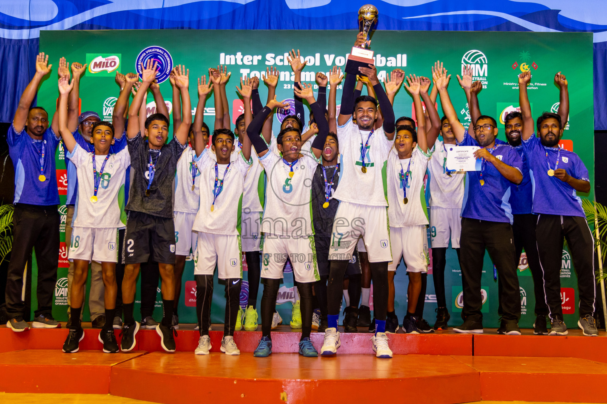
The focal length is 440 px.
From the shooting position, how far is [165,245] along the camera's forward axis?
405 centimetres

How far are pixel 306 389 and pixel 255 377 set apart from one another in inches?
14.5

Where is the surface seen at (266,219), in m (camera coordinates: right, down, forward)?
(-0.32, 0.15, 3.82)

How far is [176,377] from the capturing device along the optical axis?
124 inches

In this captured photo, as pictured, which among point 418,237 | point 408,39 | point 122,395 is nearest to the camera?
point 122,395

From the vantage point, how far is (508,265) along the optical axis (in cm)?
434

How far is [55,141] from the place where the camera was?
15.5 feet

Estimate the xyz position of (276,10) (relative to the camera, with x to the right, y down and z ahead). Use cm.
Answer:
(-34, -246, 569)

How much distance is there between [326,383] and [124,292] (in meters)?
2.07

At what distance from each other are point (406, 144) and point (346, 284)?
164 centimetres

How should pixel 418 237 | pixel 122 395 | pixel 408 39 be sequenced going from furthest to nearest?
pixel 408 39
pixel 418 237
pixel 122 395

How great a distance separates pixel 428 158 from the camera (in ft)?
14.4

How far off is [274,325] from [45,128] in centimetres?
318

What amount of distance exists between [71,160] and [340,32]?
135 inches

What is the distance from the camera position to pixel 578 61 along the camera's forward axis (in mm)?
5384

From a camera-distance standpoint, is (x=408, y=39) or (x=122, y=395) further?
(x=408, y=39)

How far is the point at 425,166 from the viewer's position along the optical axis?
4401 mm

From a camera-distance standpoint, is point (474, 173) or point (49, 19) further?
point (49, 19)

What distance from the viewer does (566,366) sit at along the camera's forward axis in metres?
3.69

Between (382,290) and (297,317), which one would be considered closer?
(382,290)

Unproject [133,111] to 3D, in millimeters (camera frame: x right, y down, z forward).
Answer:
(-1603, -854, 4168)

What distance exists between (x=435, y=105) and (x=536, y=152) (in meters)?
1.16

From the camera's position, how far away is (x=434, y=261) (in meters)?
4.74
